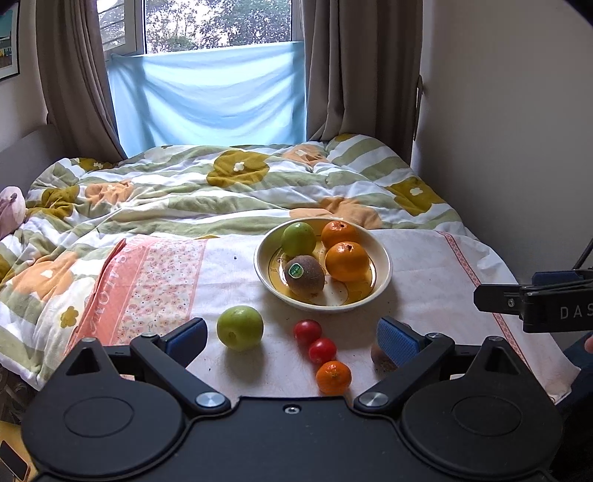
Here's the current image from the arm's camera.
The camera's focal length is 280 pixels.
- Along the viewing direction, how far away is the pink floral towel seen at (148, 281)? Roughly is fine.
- Roughly 40 centimeters.
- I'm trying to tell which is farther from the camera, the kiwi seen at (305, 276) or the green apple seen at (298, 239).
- The green apple.
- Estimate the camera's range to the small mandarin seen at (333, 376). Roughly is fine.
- Roughly 26 centimeters.
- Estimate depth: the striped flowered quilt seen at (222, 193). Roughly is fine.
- Roughly 94 centimeters.
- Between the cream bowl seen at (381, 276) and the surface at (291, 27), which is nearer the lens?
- The cream bowl seen at (381, 276).
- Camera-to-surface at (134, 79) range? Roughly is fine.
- Roughly 117 centimeters.
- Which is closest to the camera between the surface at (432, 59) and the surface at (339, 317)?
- The surface at (339, 317).
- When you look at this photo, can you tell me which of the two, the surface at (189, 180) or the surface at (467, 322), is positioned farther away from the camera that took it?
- The surface at (189, 180).
